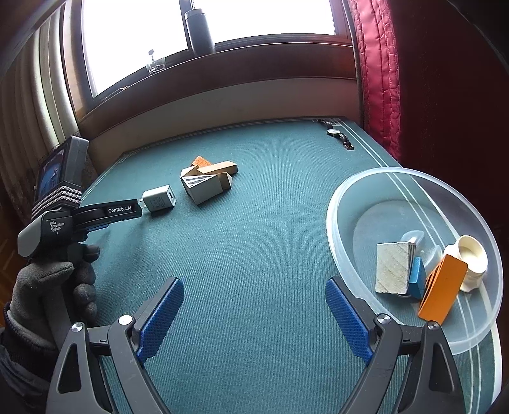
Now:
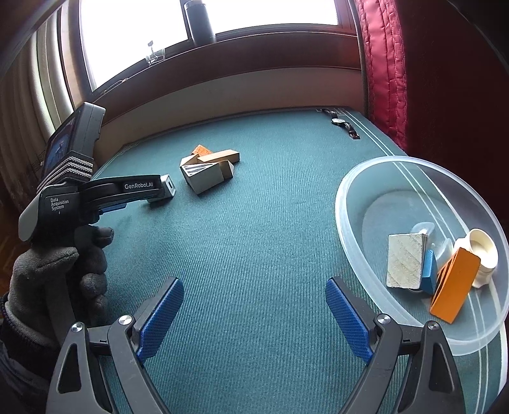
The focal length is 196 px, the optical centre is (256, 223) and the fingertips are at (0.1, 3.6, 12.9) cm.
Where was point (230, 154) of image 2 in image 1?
[228, 166]
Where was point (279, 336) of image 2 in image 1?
[274, 337]
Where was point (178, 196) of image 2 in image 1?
[178, 205]
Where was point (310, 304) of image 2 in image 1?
[303, 308]
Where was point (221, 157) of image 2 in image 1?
[219, 169]
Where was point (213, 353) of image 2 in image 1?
[213, 354]
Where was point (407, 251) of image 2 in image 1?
[394, 258]
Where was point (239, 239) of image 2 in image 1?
[237, 248]
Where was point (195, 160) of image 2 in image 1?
[194, 171]
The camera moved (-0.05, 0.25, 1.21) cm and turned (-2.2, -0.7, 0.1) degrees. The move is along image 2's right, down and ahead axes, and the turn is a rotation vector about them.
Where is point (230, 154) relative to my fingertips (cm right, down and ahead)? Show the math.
In image 1: (228, 166)
Lens distortion: small
Corrected for the turn = (228, 166) rotated by (2.2, 0.7, -0.1) degrees = (230, 158)
Shift in y = 158 - 154 = 4 px, too small to triangulate
Depth by eye ≈ 27.1 cm
Right of the camera ≈ -3.7 cm
Down from the camera ≈ -9.9 cm
From the fingertips = (right, down, depth) - fingertips = (-3.7, -9.9, 27.1) - (0.1, 3.6, 12.9) = (-3.8, -13.5, 14.2) cm
Would the fingertips close on that exact spot? no
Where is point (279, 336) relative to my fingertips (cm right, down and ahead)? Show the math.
In image 1: (274, 337)
Lens distortion: too large to triangulate
Depth by eye ≈ 11.6 cm
Right of the camera ≈ 1.6 cm
Down from the camera ≈ 7.7 cm
From the fingertips = (right, down, depth) - fingertips = (1.6, 7.7, 11.6) - (0.1, 3.6, 12.9) = (1.5, 4.1, -1.3) cm
Would the fingertips close on that exact spot? no
